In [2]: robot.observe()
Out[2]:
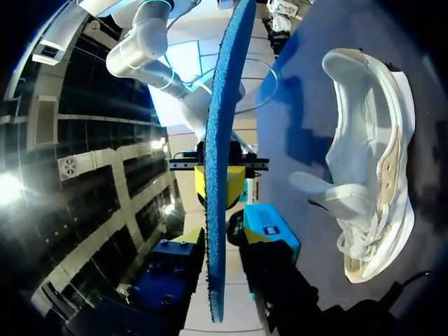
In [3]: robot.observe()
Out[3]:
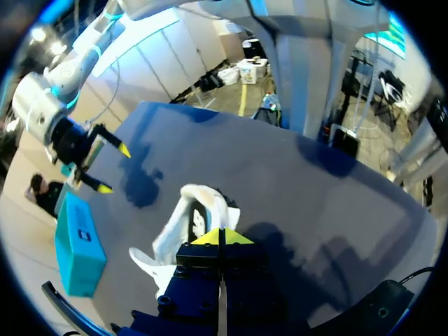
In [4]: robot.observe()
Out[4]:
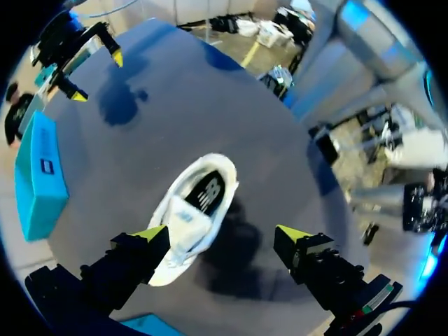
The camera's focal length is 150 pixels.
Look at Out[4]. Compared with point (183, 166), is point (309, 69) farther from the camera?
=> yes
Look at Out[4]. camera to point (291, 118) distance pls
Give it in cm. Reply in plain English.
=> Maybe 34.2 centimeters.
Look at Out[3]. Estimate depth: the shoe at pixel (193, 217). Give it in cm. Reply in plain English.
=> It's about 24.2 centimeters away.
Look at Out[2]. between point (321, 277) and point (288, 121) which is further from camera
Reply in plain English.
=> Point (288, 121) is the more distant one.
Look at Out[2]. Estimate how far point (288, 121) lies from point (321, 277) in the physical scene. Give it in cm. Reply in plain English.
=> About 49.0 centimeters apart.
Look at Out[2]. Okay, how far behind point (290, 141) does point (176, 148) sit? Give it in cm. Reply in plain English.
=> About 190.9 centimeters.
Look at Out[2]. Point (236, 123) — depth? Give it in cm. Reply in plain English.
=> That's 218.9 centimeters.
